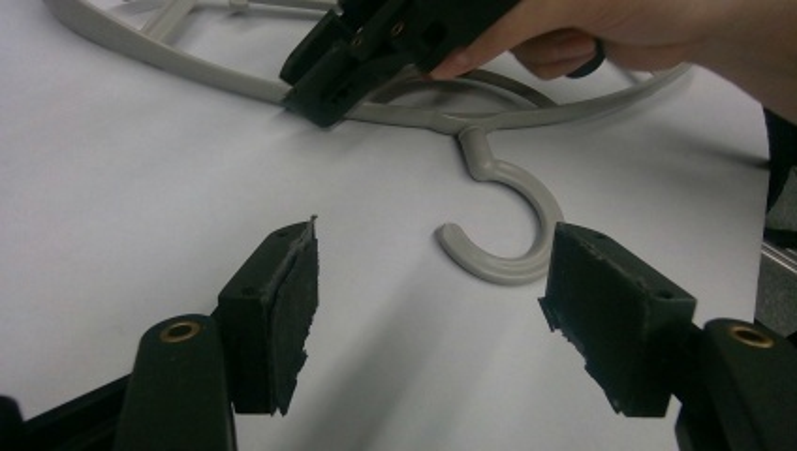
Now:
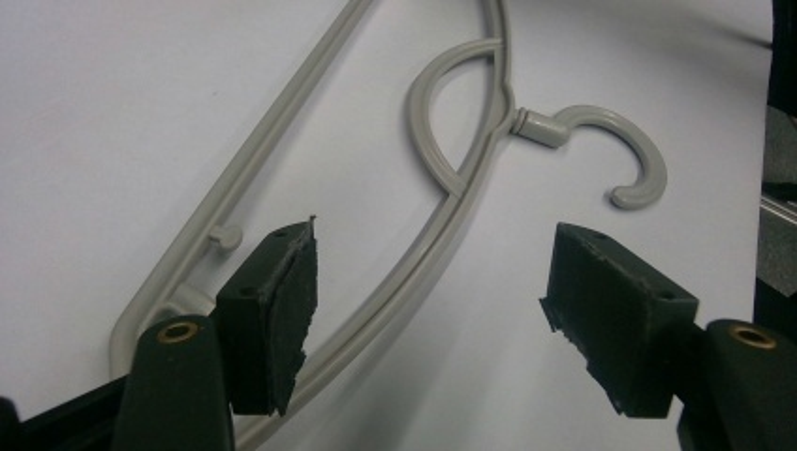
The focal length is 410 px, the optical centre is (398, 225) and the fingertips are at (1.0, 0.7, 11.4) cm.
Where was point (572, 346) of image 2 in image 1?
[570, 346]
